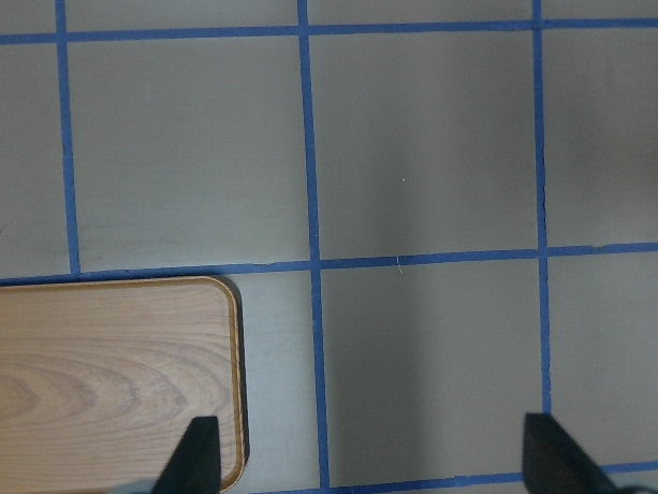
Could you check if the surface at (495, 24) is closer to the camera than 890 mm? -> Yes.
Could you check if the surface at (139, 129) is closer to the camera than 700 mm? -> Yes.
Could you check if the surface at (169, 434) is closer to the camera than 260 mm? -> No.
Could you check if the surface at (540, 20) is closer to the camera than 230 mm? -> No.
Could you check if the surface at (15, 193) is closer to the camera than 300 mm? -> No.
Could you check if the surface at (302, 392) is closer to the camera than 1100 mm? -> Yes.
